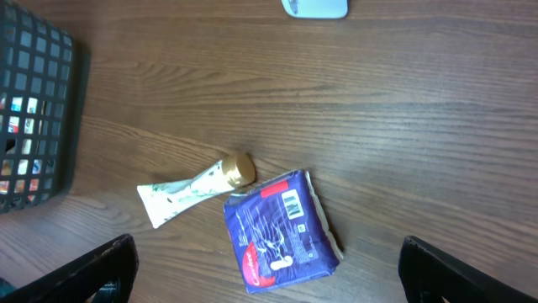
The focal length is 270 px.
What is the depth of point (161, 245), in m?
0.476
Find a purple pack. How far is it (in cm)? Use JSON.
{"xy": [288, 253], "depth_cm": 33.0}
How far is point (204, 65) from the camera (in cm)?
46.1
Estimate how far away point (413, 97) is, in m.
0.339
